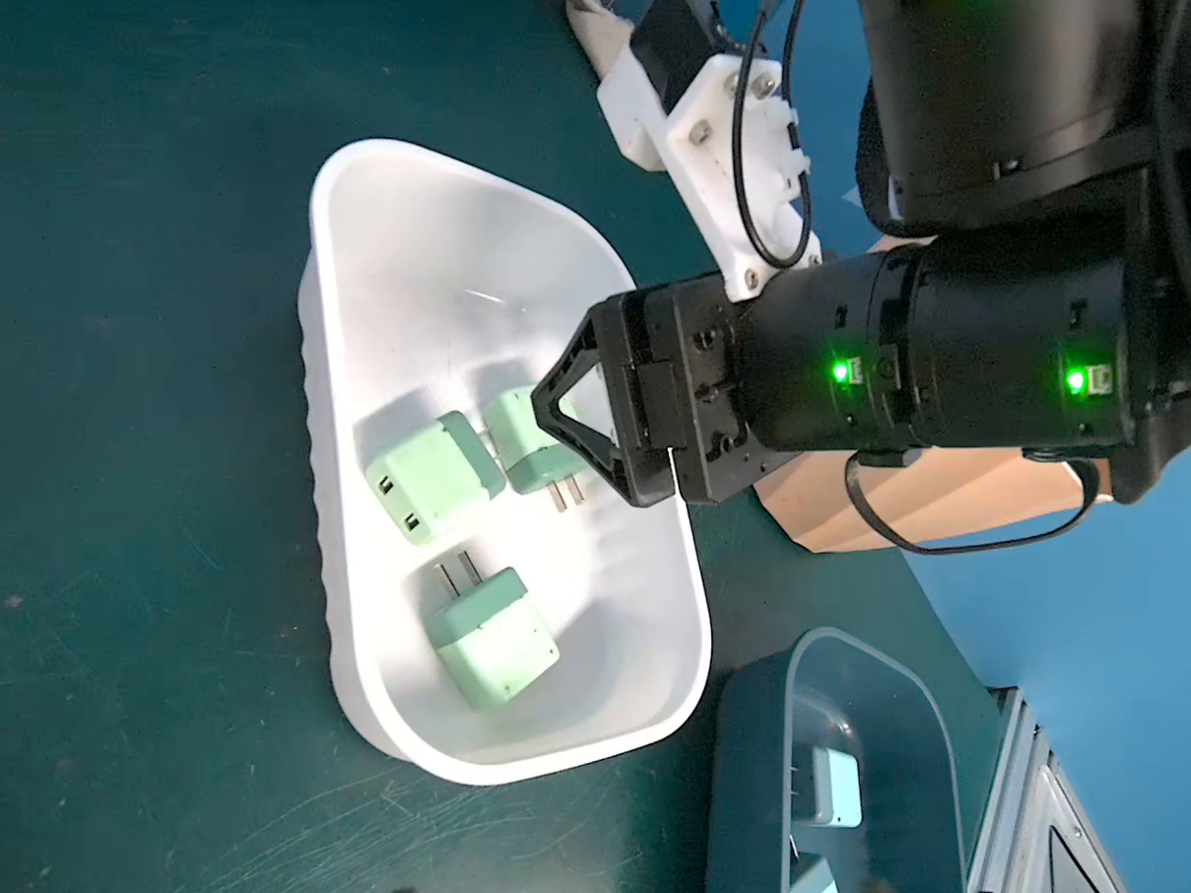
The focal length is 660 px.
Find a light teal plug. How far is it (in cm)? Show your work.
Position in the image: (431, 477)
Edge pixels: (388, 513), (484, 448)
Apparent span = √((484 − 388)² + (513 − 448)²) = 116 px
True span ≈ 4.8 cm
Distance from the camera = focal length × true span ÷ apparent span = 660 × 4.8 ÷ 116 = 27.3 cm
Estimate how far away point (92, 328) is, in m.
0.24
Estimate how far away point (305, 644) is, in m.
0.25
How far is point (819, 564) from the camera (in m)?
0.49
